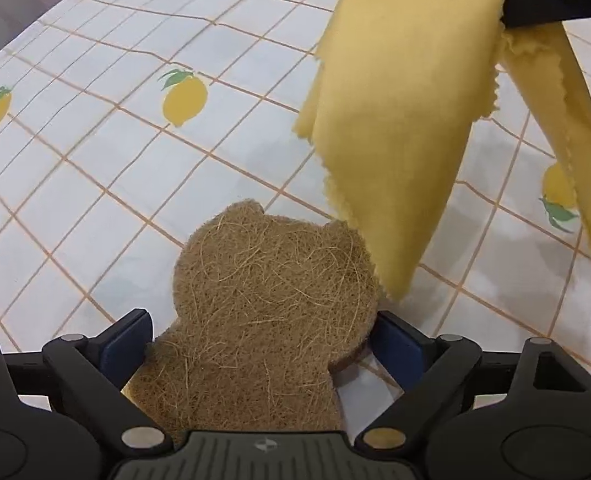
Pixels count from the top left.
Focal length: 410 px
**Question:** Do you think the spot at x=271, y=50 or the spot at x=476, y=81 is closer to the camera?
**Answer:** The spot at x=476, y=81 is closer to the camera.

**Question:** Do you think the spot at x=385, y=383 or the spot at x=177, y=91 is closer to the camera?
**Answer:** The spot at x=385, y=383 is closer to the camera.

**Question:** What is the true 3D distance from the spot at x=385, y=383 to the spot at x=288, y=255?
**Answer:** The distance is about 5.2 centimetres.

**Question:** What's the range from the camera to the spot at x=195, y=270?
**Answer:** Somewhere near 13.1 centimetres.

